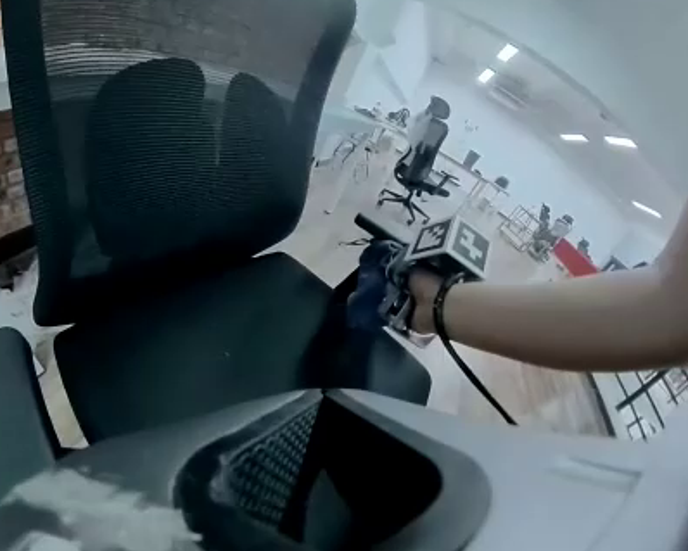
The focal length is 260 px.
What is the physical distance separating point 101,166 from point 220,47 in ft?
0.64

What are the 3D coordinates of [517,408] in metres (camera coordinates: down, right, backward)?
(0.848, 1.109, -1.419)

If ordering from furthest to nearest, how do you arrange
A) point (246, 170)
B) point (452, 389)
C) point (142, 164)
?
1. point (452, 389)
2. point (246, 170)
3. point (142, 164)

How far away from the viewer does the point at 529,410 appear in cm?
144.8

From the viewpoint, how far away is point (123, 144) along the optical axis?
19.2 centimetres

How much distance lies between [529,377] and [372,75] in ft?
11.16

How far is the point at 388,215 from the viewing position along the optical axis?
2.59 m

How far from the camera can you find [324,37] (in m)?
0.33

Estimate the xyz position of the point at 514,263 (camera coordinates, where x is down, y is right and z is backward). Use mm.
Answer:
(-157, 2522, -3535)

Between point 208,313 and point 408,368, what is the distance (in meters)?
0.37

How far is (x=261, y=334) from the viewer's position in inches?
16.00

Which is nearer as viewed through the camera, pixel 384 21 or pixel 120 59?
pixel 120 59

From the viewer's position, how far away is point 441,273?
0.32 metres

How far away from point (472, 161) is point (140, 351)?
15.612 feet

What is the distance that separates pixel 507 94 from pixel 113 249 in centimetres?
648.3

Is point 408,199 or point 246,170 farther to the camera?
point 408,199

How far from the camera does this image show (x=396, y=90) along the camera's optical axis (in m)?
3.77

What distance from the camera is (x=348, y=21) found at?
349 millimetres

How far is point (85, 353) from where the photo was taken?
0.24m

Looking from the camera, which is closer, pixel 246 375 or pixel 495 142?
pixel 246 375

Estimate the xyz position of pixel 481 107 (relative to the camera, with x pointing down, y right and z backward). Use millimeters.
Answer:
(-3436, 2933, -4535)

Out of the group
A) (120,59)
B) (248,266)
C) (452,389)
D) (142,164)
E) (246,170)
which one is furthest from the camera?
(452,389)

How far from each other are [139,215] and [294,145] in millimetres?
276
